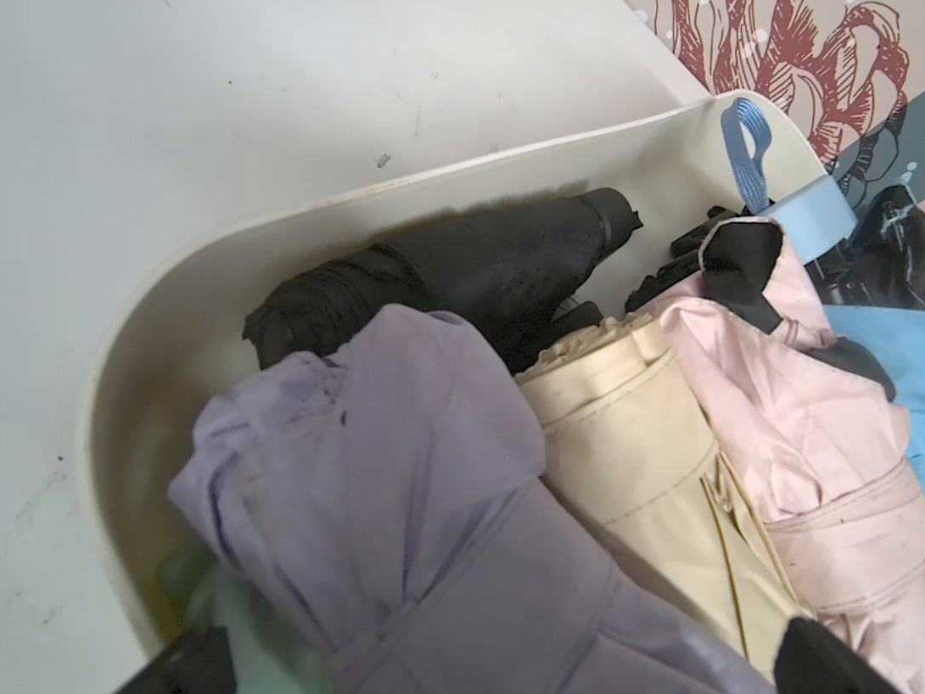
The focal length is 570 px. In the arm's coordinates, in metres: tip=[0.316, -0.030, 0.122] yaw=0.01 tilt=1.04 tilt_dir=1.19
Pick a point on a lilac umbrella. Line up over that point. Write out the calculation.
Lilac umbrella: at (406, 531)
Where the gripper would land: (459, 644)
Error right in the image ≈ -0.013 m
Error up in the image ≈ 0.018 m
Image right, in the arm's axes = (cos(yaw), sin(yaw)) = (cos(0.01), sin(0.01)) = (1.000, 0.010)
Image up, in the arm's axes = (-sin(yaw), cos(yaw)) = (-0.010, 1.000)
Move = error right × image right + error up × image up = -0.013 × (1.000, 0.010) + 0.018 × (-0.010, 1.000) = (-0.013, 0.018) m
Goal = tip + move = (0.316, -0.030) + (-0.013, 0.018) = (0.303, -0.012) m
Length of the move = √((-0.013)² + 0.018²) = 0.022 m
Lined up to begin with (within 0.02 m)? 0.022 ≥ 0.02, so no
